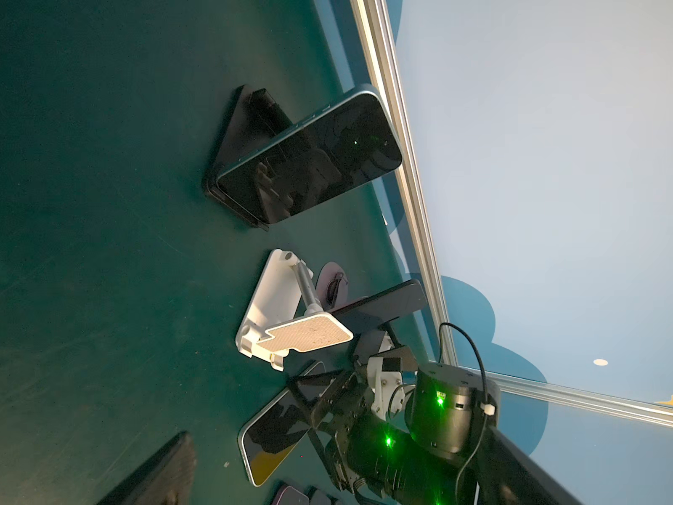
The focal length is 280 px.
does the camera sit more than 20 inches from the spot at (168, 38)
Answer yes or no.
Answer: No
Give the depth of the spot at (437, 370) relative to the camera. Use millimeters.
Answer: 228 millimeters
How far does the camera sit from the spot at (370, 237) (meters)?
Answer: 0.520 meters
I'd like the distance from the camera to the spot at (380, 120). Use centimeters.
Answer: 20.0 centimeters
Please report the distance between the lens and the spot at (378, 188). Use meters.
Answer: 0.530 meters
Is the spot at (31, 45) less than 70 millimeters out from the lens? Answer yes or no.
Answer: No
